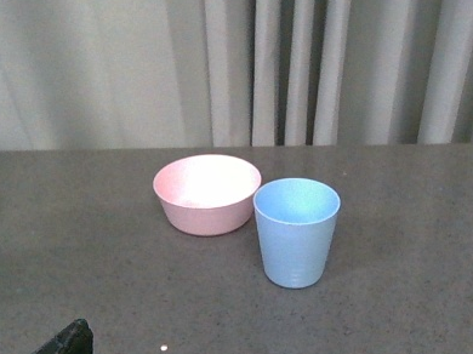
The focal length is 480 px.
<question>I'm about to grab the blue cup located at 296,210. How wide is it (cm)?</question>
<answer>Best guess: 6.5 cm.</answer>
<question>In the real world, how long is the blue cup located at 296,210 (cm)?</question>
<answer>Best guess, 10.4 cm.</answer>
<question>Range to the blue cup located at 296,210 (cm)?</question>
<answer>Roughly 47.2 cm.</answer>
